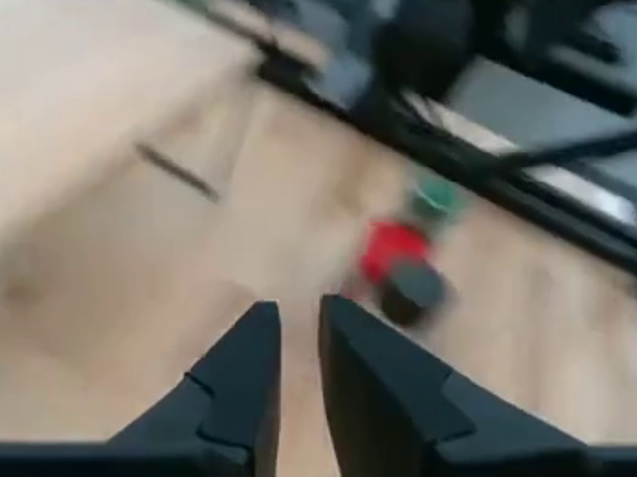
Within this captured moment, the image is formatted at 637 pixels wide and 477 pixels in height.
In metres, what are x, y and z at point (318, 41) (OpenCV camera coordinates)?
(-0.002, -0.269, 0.809)

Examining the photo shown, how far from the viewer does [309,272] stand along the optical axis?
0.51 meters

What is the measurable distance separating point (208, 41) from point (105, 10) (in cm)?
7.3

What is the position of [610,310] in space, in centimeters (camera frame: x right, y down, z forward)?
(29.4, 7.3, 64.9)

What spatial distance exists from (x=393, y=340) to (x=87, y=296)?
0.36m

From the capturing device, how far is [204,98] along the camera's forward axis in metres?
0.37

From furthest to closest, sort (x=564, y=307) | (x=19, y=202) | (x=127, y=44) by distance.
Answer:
(x=564, y=307)
(x=127, y=44)
(x=19, y=202)

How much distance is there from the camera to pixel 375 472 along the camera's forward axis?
0.07 meters

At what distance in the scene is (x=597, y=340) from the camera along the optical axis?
60.4cm

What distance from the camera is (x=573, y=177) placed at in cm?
82.6

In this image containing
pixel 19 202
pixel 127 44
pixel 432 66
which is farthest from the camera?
pixel 432 66

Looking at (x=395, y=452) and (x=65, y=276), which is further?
(x=65, y=276)

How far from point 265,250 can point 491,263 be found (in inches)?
9.79

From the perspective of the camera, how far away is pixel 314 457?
388mm

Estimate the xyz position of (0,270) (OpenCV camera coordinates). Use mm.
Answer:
(-217, 22, 382)

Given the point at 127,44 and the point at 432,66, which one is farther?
the point at 432,66

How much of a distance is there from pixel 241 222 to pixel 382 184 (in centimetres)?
19.4

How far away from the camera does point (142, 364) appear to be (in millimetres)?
380

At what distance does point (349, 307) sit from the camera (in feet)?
0.33

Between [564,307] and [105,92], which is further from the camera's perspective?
[564,307]

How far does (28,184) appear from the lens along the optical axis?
0.25 metres

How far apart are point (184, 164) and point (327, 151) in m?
0.18

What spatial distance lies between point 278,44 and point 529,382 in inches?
19.34
